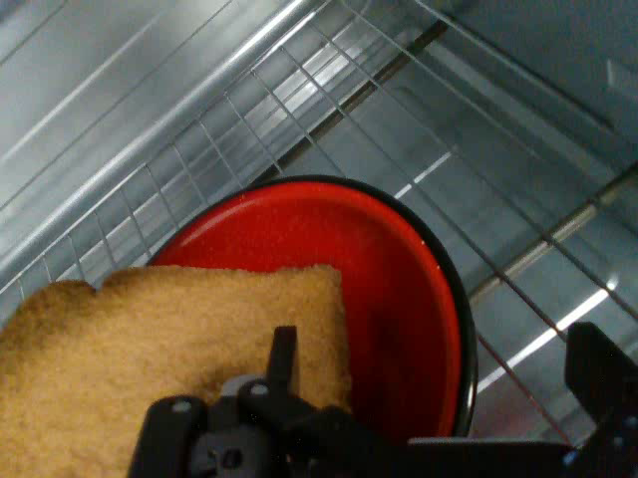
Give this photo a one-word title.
Bread
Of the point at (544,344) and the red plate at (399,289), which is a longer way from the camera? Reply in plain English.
Probably the point at (544,344).
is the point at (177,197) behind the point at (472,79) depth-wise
yes
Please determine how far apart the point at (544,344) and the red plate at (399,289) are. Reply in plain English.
About 0.086 meters apart.
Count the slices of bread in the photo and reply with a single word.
One
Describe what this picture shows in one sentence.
A black gripper is in front of a piece of bread on a red dish with a black rim, which sits on a wire rack inside a metal-walled compartment.
